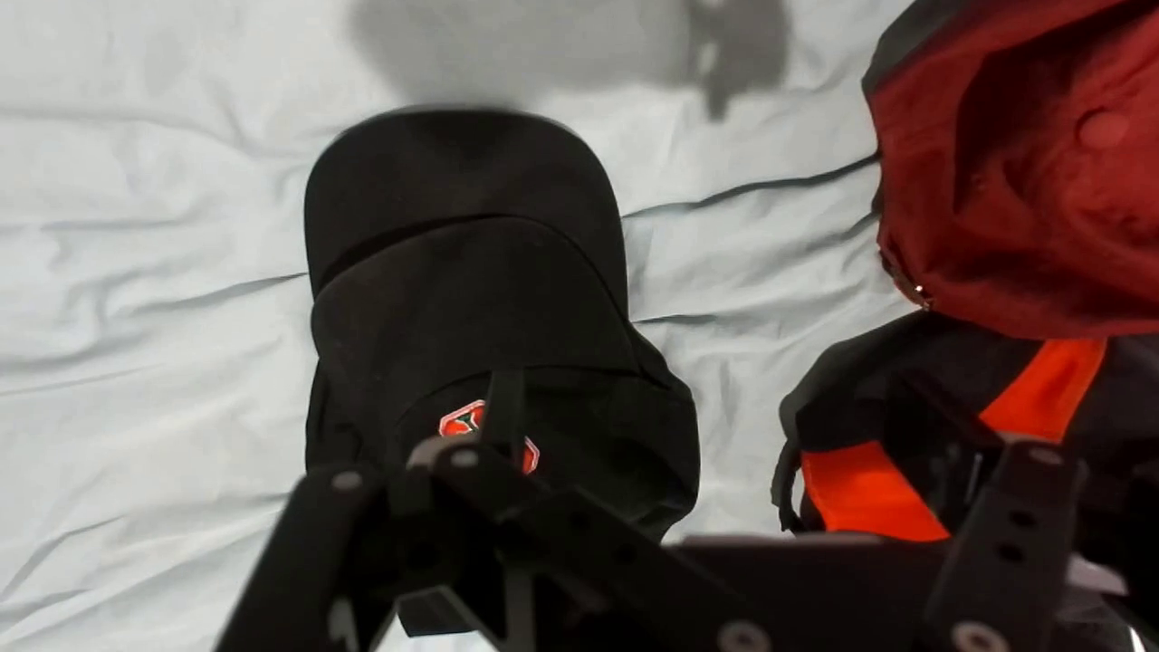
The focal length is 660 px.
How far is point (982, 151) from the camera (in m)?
0.294
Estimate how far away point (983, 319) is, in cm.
31.9
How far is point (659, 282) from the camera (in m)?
0.356
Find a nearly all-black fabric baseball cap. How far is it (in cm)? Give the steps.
Location: (464, 236)
Endpoints: (311, 325), (629, 323)
Apparent size = √((629 − 311)² + (325 − 323)²) = 318 px
Physical size ≈ 16.6 cm
Depth = focal length × physical size ÷ apparent size = 660 × 16.6 ÷ 318 = 34.5 cm
